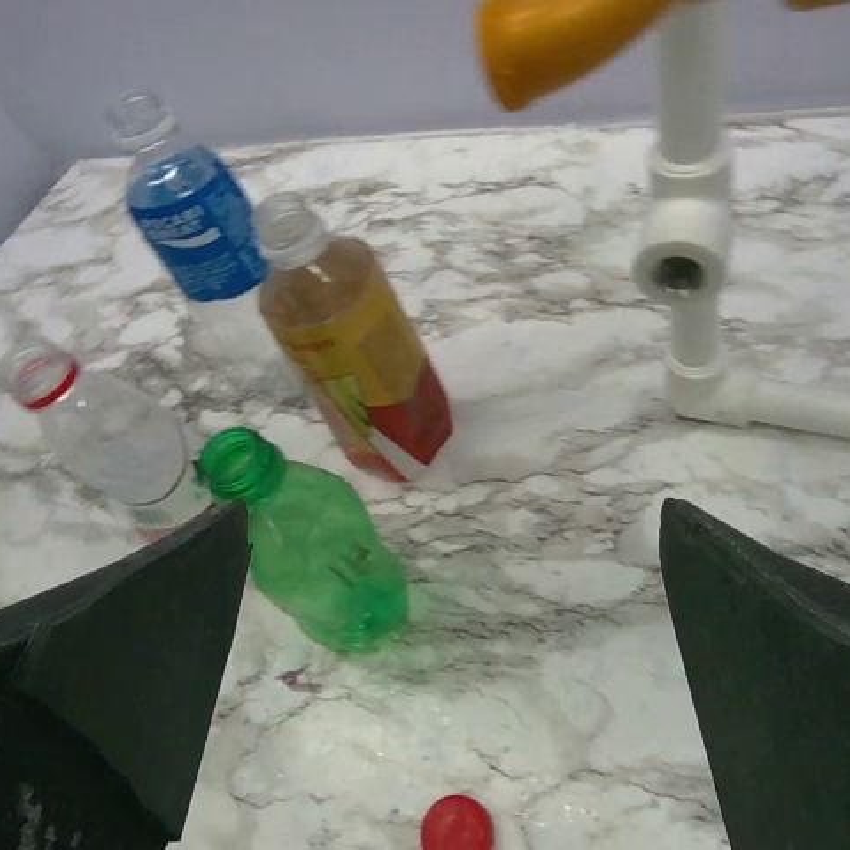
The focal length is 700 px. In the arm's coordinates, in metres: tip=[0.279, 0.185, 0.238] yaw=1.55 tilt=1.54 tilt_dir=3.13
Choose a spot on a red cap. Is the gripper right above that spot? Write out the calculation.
Red cap: pixel (459, 824)
Where the gripper would land: (577, 763)
Offset right in the picture ~ -0.053 m
Offset up in the picture ~ -0.025 m
Picture right, in the arm's axes = (cos(yaw), sin(yaw)) = (cos(1.55), sin(1.55)) = (0.021, 1.000)
Picture up, in the arm's axes = (-sin(yaw), cos(yaw)) = (-1.000, 0.021)
Move = offset right * picture right + offset up * picture up = -0.053 * (0.021, 1.000) + (-0.025) * (-1.000, 0.021) = (0.024, -0.054) m
New position = tip + move = (0.279, 0.185) + (0.024, -0.054) = (0.303, 0.131) m
Length of the move = sqrt(0.024**2 + (-0.054)**2) = 0.059 m
Lined up (within 0.02 m)? 0.059 >= 0.02, so no
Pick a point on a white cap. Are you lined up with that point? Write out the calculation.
White cap: pixel (140, 119)
Where the gripper would land: (577, 763)
Offset right in the picture ~ -0.174 m
Offset up in the picture ~ 0.267 m
Picture right, in the arm's axes = (cos(yaw), sin(yaw)) = (cos(1.55), sin(1.55)) = (0.021, 1.000)
Picture up, in the arm's axes = (-sin(yaw), cos(yaw)) = (-1.000, 0.021)
Move = offset right * picture right + offset up * picture up = -0.174 * (0.021, 1.000) + 0.267 * (-1.000, 0.021) = (-0.271, -0.168) m
New position = tip + move = (0.279, 0.185) + (-0.271, -0.168) = (0.008, 0.017) m
Length of the move = sqrt((-0.271)**2 + (-0.168)**2) = 0.319 m
Lined up (within 0.02 m)? 0.319 >= 0.02, so no
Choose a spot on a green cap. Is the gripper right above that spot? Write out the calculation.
Green cap: pixel (243, 468)
Where the gripper would land: (577, 763)
Offset right in the picture ~ -0.104 m
Offset up in the picture ~ 0.078 m
Picture right, in the arm's axes = (cos(yaw), sin(yaw)) = (cos(1.55), sin(1.55)) = (0.021, 1.000)
Picture up, in the arm's axes = (-sin(yaw), cos(yaw)) = (-1.000, 0.021)
Move = offset right * picture right + offset up * picture up = -0.104 * (0.021, 1.000) + 0.078 * (-1.000, 0.021) = (-0.080, -0.102) m
New position = tip + move = (0.279, 0.185) + (-0.080, -0.102) = (0.199, 0.083) m
Length of the move = sqrt((-0.080)**2 + (-0.102)**2) = 0.130 m
Lined up (within 0.02 m)? 0.130 >= 0.02, so no
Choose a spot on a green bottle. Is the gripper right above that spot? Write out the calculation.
Green bottle: pixel (321, 565)
Where the gripper would land: (577, 763)
Offset right in the picture ~ -0.092 m
Offset up in the picture ~ 0.062 m
Picture right, in the arm's axes = (cos(yaw), sin(yaw)) = (cos(1.55), sin(1.55)) = (0.021, 1.000)
Picture up, in the arm's axes = (-sin(yaw), cos(yaw)) = (-1.000, 0.021)
Move = offset right * picture right + offset up * picture up = -0.092 * (0.021, 1.000) + 0.062 * (-1.000, 0.021) = (-0.064, -0.091) m
New position = tip + move = (0.279, 0.185) + (-0.064, -0.091) = (0.215, 0.094) m
Length of the move = sqrt((-0.064)**2 + (-0.091)**2) = 0.111 m
Lined up (within 0.02 m)? 0.111 >= 0.02, so no
